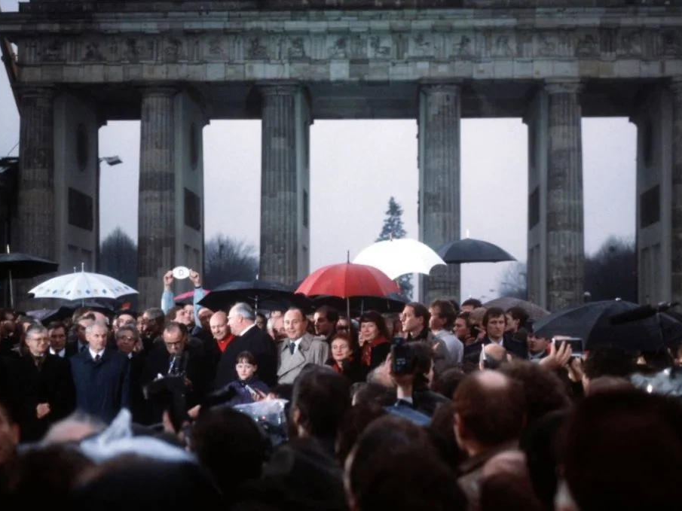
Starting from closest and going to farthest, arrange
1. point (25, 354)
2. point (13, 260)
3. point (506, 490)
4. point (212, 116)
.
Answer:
point (506, 490) → point (25, 354) → point (13, 260) → point (212, 116)

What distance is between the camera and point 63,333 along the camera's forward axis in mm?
15126

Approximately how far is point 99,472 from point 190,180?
162 feet

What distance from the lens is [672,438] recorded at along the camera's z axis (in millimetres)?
2743

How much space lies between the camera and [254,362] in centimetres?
1154

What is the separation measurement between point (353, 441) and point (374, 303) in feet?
43.7

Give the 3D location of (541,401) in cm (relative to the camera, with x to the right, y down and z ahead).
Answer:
(107, 78, 611)

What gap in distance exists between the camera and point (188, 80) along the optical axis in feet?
156

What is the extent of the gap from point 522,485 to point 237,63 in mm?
44784

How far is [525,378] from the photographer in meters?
6.22

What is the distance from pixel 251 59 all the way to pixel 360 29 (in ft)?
15.4

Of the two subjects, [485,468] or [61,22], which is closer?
[485,468]

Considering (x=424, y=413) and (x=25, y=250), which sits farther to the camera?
(x=25, y=250)

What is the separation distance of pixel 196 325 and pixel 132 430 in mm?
14813

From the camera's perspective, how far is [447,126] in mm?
47373

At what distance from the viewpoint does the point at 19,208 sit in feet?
157

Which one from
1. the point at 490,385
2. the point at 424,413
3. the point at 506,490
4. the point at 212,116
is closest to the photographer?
the point at 506,490

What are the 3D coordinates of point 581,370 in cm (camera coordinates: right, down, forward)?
(205, 98, 979)

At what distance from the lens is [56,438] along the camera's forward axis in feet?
12.0

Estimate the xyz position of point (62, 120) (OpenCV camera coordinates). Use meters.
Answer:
(-11.78, -5.71, 48.42)

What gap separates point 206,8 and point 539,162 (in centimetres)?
1585

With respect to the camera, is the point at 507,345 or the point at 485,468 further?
the point at 507,345

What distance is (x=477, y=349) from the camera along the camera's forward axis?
48.0 ft
